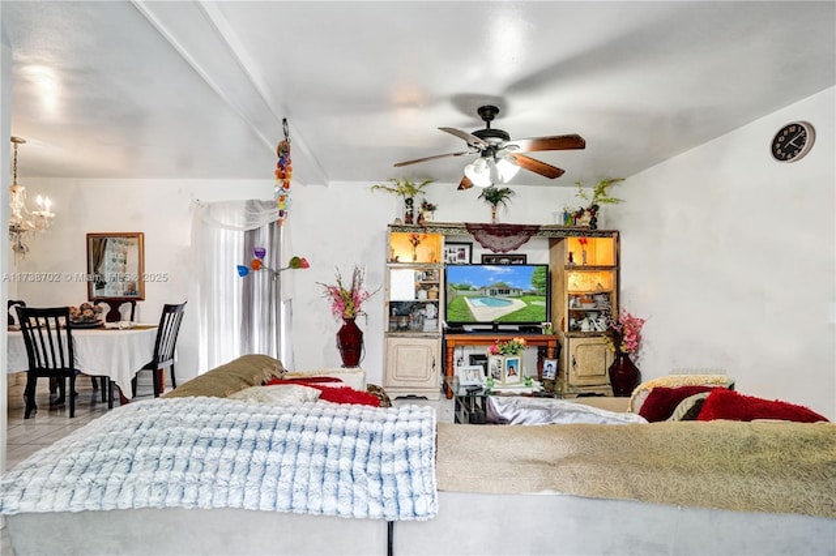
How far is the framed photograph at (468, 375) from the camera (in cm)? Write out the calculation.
Edge pixels: (455, 376), (485, 375)
Actual size ≈ 24.9 cm
Size in pixels = √((485 − 455)² + (376 − 375)²) = 30 px
Focal length ≈ 430 px
Distance = focal length × actual size / size in pixels = 430 × 24.9 / 30 = 356.9 cm
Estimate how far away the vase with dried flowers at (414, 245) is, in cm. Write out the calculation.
Edge pixels: (412, 234), (416, 261)
Actual size ≈ 31.9 cm
Size in pixels = √((416 − 412)² + (261 − 234)²) = 27 px
Distance = focal length × actual size / size in pixels = 430 × 31.9 / 27 = 508.0 cm
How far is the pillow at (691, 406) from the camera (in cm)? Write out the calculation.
Edge pixels: (666, 420), (710, 392)
Actual size ≈ 20.4 cm
Size in pixels = √((710 − 666)² + (420 − 392)²) = 52 px
Distance = focal length × actual size / size in pixels = 430 × 20.4 / 52 = 168.7 cm
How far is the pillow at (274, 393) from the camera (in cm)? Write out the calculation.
Edge pixels: (228, 396), (319, 396)
Actual size ≈ 37.9 cm
Size in pixels = 319 − 228 = 91 px
Distance = focal length × actual size / size in pixels = 430 × 37.9 / 91 = 179.1 cm
